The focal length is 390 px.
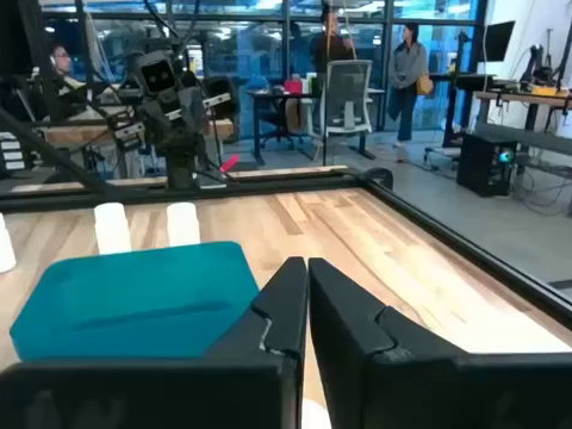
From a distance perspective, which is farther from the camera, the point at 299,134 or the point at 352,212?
the point at 299,134

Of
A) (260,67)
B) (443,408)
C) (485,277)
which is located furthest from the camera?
(260,67)

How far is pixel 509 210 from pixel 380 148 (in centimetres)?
219.7

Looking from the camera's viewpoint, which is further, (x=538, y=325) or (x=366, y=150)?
(x=366, y=150)

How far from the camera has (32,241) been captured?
1.896 ft

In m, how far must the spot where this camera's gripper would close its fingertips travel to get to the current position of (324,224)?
0.529

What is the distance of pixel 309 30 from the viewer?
4584 mm

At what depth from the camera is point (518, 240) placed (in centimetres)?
261.2

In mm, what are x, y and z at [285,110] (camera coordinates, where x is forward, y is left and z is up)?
(4706, 12, 1264)

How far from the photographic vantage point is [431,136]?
200.94 inches

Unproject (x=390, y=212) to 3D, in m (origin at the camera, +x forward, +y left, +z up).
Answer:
(0.687, -0.182, 0.004)

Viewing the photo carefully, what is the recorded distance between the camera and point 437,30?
4596mm

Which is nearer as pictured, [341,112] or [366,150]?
[341,112]

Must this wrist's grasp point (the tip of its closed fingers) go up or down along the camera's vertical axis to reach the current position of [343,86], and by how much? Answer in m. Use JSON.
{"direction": "up", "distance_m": 1.172}

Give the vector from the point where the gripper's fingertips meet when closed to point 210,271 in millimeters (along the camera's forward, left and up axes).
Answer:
(284, 85, -39)

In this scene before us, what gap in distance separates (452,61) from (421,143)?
102.3cm

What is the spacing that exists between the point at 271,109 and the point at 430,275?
4.490m

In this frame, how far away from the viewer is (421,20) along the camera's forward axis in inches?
179.48

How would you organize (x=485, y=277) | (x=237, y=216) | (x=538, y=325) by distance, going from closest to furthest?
(x=538, y=325), (x=485, y=277), (x=237, y=216)

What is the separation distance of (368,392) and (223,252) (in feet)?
1.120

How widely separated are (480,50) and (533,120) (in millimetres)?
1210

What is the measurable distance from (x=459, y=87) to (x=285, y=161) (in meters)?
2.044

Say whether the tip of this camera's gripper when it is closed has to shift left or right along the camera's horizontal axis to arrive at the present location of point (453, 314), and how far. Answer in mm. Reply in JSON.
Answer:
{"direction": "right", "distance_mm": 166}

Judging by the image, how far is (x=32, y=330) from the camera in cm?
29.0

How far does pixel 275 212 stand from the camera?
0.689 meters

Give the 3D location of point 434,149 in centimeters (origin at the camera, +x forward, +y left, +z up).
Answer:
(458.0, -173.0, 76.2)

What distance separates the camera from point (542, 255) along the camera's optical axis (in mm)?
2398
